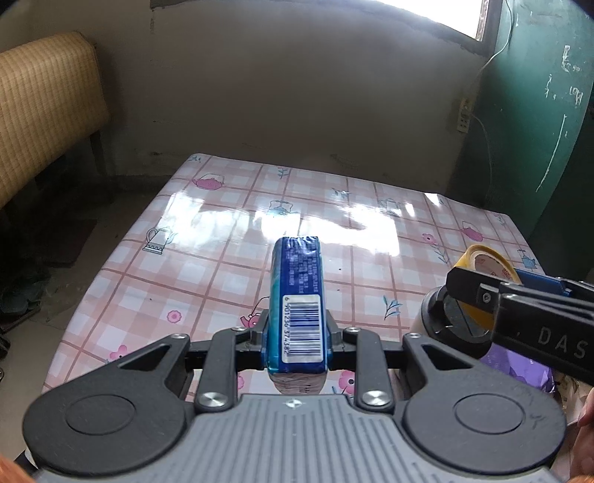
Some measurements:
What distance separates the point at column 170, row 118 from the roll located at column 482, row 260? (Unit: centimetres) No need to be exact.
Around 124 centimetres.
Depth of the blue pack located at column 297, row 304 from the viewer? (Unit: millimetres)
Its depth is about 117 millimetres.
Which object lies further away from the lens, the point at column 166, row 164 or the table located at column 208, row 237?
Farther: the point at column 166, row 164
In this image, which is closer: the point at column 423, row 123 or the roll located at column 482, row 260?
The roll located at column 482, row 260 sits closer.
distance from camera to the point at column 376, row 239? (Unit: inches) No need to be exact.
Roughly 19 inches.
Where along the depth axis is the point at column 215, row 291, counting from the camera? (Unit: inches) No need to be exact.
The point at column 215, row 291 sits about 14 inches away.
